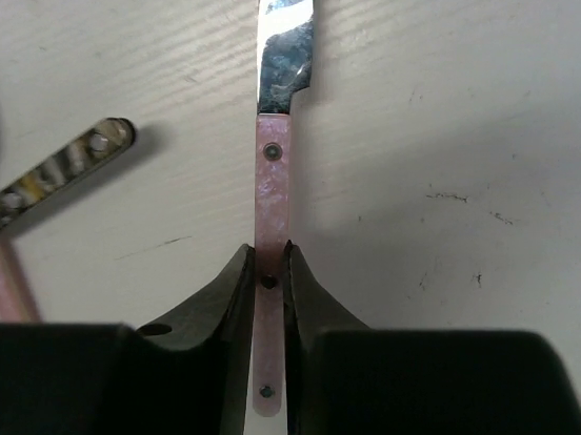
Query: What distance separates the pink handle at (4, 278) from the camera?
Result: The camera is separated from the pink handle at (4, 278) by 18.0 centimetres.
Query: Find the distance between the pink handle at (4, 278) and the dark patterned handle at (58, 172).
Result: Straight-line distance, the pink handle at (4, 278) to the dark patterned handle at (58, 172): 6.5 centimetres.
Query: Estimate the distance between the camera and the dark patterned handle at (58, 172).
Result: The camera depth at the dark patterned handle at (58, 172) is 15.2 centimetres.
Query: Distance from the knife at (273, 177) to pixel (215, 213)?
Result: The estimated distance from the knife at (273, 177) to pixel (215, 213) is 4.0 centimetres.
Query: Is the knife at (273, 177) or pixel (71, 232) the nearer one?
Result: Looking at the knife at (273, 177) and pixel (71, 232), what sits nearer the lens is the knife at (273, 177).
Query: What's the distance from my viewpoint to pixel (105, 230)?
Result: Pixel (105, 230) appears at a camera distance of 17.8 centimetres.
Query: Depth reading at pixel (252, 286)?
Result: In this image, the depth of pixel (252, 286) is roughly 10.4 centimetres.
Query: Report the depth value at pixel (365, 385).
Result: The estimated depth of pixel (365, 385) from the camera is 3.1 centimetres.
